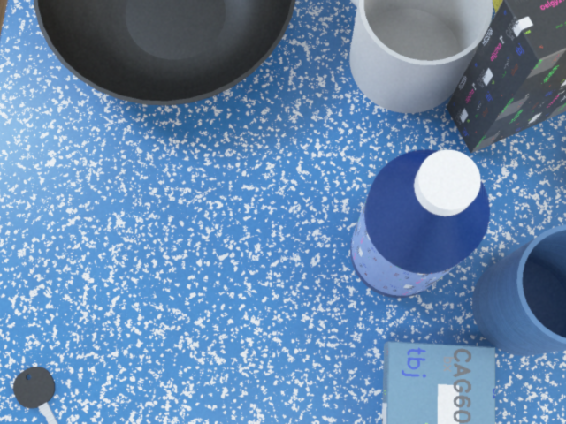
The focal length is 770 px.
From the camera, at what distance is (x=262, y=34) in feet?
1.889

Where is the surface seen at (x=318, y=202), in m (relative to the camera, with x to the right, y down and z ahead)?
(0.026, -0.007, 0.567)

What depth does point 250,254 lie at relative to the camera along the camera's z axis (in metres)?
0.559

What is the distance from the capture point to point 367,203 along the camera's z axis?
430 mm

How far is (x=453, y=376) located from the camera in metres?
0.511

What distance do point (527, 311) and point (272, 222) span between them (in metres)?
0.202

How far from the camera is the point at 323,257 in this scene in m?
0.558

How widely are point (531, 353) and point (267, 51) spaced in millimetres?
275

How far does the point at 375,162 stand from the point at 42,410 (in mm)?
295

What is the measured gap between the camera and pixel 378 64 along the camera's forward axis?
0.524m

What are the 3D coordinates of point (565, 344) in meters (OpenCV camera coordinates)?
(0.159, 0.075, 0.431)

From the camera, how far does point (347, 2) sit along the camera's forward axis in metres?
0.604

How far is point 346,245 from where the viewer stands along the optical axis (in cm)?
56.0

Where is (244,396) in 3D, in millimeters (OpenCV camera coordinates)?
(-27, 128, 536)

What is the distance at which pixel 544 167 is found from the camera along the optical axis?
571mm

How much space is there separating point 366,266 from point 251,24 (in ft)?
0.703

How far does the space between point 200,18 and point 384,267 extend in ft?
0.856

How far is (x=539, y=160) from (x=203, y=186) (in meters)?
0.252
